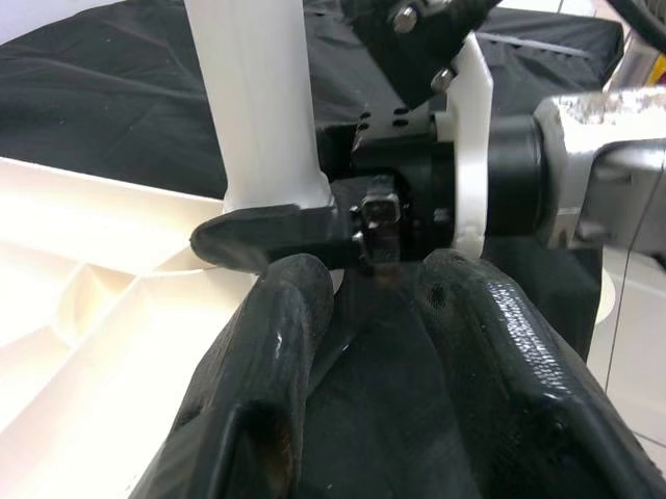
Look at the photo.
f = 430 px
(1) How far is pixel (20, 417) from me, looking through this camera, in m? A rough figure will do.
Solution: 0.14
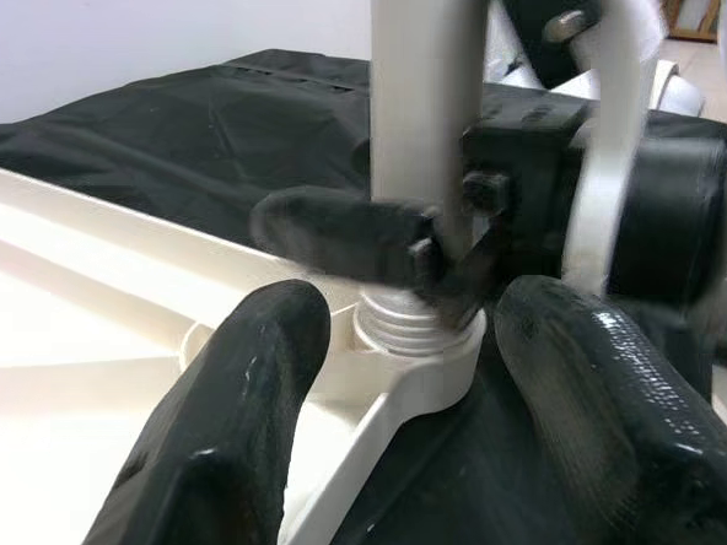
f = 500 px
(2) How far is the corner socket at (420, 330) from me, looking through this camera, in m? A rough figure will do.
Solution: 0.19
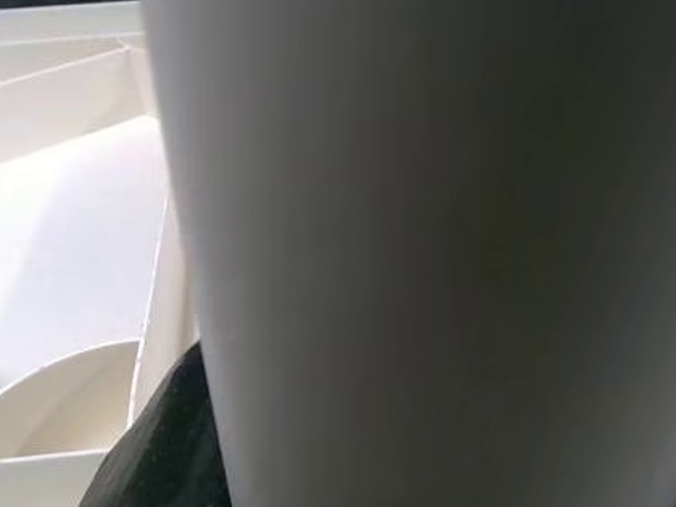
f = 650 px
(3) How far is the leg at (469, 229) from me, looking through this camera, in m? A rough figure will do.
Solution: 0.05
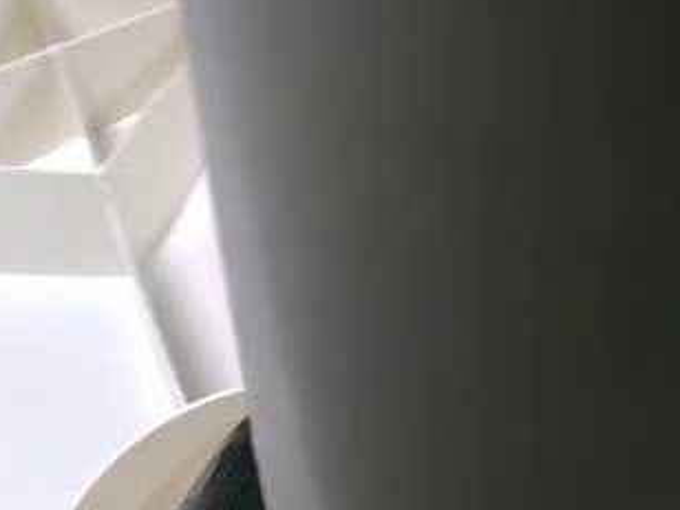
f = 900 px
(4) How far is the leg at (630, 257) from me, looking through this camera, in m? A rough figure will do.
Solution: 0.05
